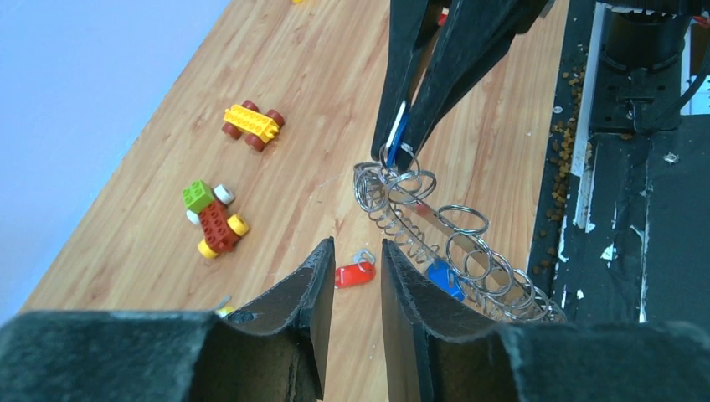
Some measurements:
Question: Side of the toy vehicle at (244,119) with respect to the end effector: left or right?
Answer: left

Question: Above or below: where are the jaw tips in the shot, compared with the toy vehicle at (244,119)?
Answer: below

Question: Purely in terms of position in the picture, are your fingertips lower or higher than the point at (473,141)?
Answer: lower

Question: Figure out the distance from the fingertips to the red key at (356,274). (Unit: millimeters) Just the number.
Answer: 224

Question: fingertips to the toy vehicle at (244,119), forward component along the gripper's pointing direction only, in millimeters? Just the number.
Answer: 353

